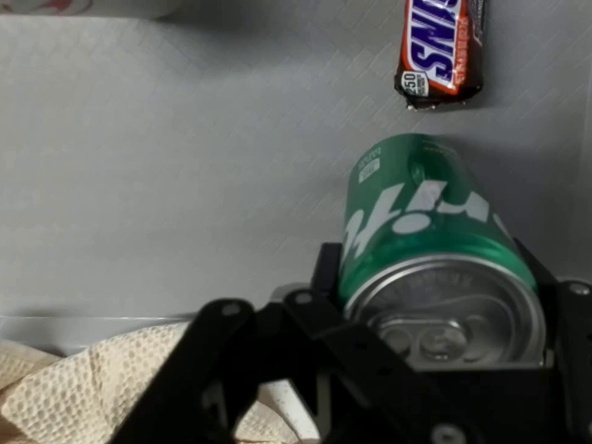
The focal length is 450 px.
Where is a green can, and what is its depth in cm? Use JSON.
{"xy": [439, 287], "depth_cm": 12.4}
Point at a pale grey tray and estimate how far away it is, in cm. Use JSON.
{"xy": [155, 142], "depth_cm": 23.2}
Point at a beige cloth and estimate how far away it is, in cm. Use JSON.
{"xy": [20, 396], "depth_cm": 23.2}
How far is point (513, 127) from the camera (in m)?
0.20
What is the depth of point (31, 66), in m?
0.23
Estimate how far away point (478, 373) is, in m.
0.09
